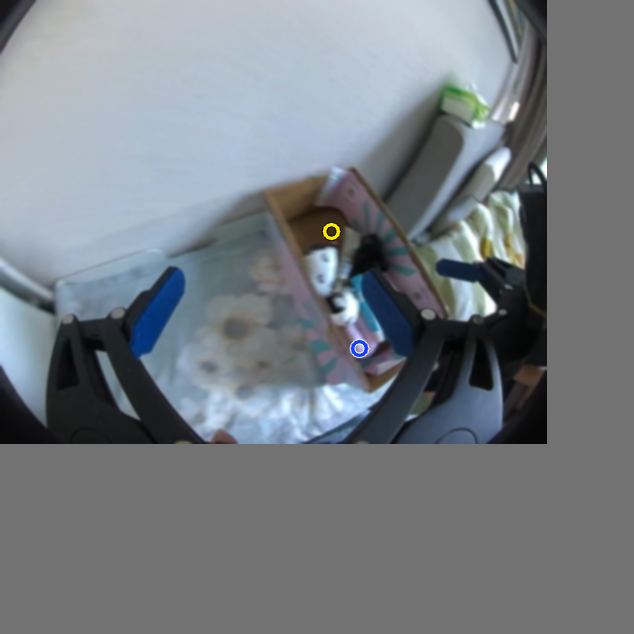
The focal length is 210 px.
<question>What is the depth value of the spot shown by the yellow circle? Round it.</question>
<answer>~38 cm</answer>
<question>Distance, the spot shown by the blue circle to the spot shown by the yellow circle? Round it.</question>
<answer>~22 cm</answer>
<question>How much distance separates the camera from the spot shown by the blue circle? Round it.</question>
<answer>~24 cm</answer>
